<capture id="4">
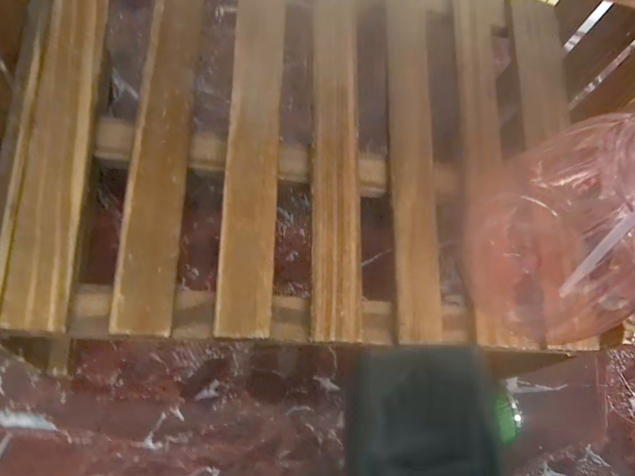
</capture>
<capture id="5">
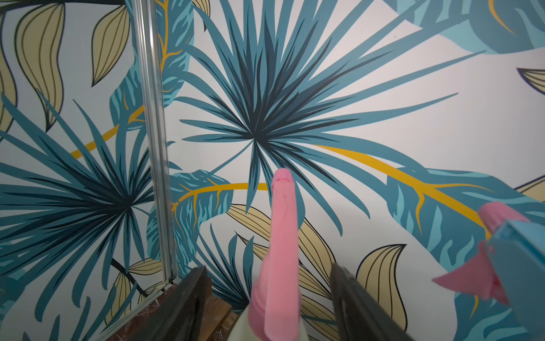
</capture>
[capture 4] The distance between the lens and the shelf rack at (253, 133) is 11.4 in.
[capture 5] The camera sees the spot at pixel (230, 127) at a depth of 16.3 in.
